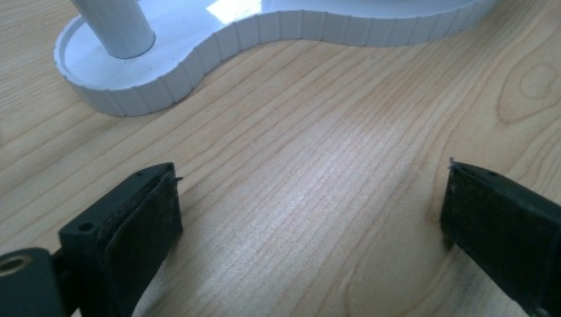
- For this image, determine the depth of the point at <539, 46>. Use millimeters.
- 135 millimeters
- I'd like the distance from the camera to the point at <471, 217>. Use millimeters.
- 75 millimeters
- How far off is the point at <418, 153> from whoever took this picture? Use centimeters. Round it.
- 11 centimeters
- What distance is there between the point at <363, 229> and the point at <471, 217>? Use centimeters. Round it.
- 3 centimeters
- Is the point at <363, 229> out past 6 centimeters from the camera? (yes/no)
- yes
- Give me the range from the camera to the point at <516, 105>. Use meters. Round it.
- 0.12 meters
